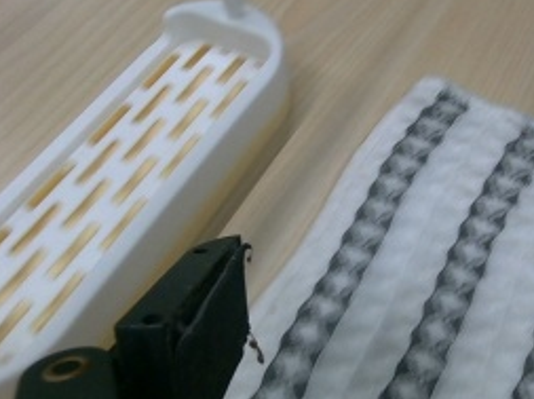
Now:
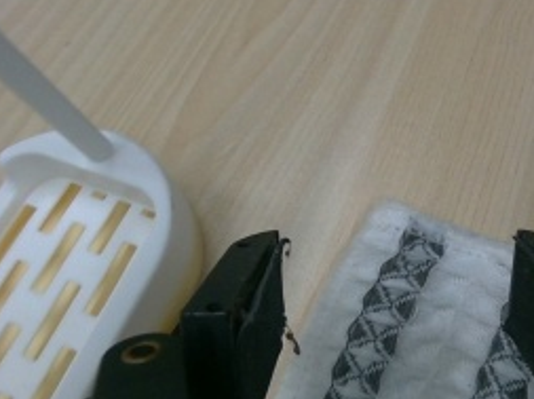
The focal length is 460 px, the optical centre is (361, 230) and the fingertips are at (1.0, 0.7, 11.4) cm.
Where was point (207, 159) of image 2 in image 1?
[300, 45]
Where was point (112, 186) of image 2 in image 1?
[238, 43]
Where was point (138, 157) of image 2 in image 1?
[263, 20]
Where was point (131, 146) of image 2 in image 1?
[260, 14]
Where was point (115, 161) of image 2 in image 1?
[247, 19]
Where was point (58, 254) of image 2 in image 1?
[192, 84]
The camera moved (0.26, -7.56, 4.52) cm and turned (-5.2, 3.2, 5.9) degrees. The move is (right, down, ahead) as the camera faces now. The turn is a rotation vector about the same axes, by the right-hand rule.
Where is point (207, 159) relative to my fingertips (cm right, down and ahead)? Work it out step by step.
Same point in image 1: (300, 45)
Lens distortion: small
Without the rotation = (300, 45) rotated by (5.2, -3.2, -5.9) degrees = (249, 1)
Parallax in y = 1 - 159 = -158 px
Pixels from centre = 1 - 230 = -229 px
Depth = (focal length × move down - pixels from centre × move ahead) / parallax = (460 × (-7.56) - (-229) × 4.52) / (-158) = (-3477.6 - (-1035.08)) / (-158) = -2442.52 / (-158) = 15.5 cm
Right of the camera = (x - centre x) × depth / focal length = (207 - 361) × 15.5 / 460 = -5.2 cm
Down from the camera = (y - centre y) × depth / focal length = (159 - 230) × 15.5 / 460 = -2.4 cm
Offset = (right, down, depth) - fingertips = (-5.2, -2.4, 15.5) - (1.0, 0.7, 11.4) = (-6.2, -3.1, 4.1) cm
Would closing now pinch that exact spot? no
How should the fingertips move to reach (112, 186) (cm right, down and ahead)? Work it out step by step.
Same point in image 1: (238, 43)
Lens distortion: small
Without the rotation = (238, 43) rotated by (5.2, -3.2, -5.9) degrees = (182, 5)
Parallax in y = 5 - 186 = -181 px
Pixels from centre = 5 - 230 = -225 px
Depth = (focal length × move down - pixels from centre × move ahead) / parallax = (460 × (-7.56) - (-225) × 4.52) / (-181) = (-3477.6 - (-1017)) / (-181) = -2460.6 / (-181) = 13.6 cm
Right of the camera = (x - centre x) × depth / focal length = (112 - 361) × 13.6 / 460 = -7.4 cm
Down from the camera = (y - centre y) × depth / focal length = (186 - 230) × 13.6 / 460 = -1.3 cm
Offset = (right, down, depth) - fingertips = (-7.4, -1.3, 13.6) - (1.0, 0.7, 11.4) = (-8.4, -2.0, 2.2) cm
Would closing now pinch that exact spot? no
